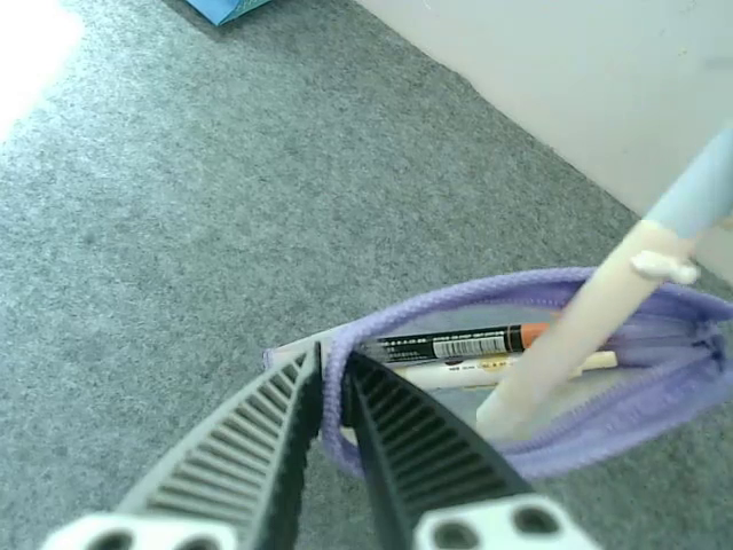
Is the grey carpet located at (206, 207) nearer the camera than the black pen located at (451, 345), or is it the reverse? The black pen
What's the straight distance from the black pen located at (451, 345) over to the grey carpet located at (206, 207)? 9.1 in
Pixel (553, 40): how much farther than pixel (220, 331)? 4.8 in
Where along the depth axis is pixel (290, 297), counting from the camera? 13.0 in
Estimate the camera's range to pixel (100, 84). 13.7 in
